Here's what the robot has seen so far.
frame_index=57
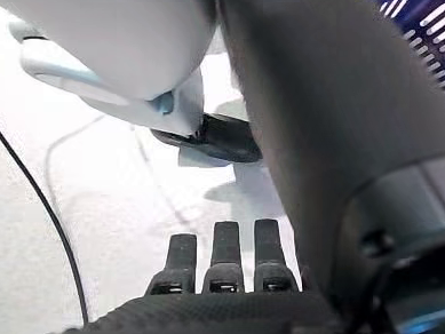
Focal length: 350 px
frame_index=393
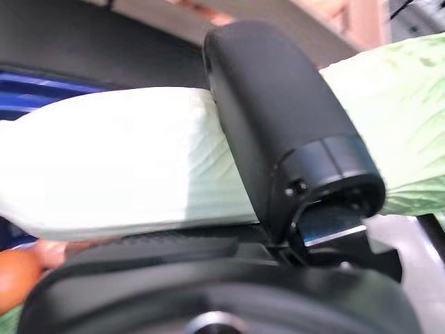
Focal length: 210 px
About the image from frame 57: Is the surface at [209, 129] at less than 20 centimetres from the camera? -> no
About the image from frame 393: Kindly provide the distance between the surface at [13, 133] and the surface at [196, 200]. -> roughly 8.0 centimetres
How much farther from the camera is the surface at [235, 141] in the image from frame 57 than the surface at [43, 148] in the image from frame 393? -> 47.6 centimetres
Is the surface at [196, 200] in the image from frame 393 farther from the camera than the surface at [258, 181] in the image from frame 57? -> no
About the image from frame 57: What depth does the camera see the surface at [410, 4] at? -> roughly 43.1 centimetres
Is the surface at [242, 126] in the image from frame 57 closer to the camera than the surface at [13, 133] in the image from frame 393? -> no
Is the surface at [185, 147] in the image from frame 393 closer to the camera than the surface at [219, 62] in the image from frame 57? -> yes
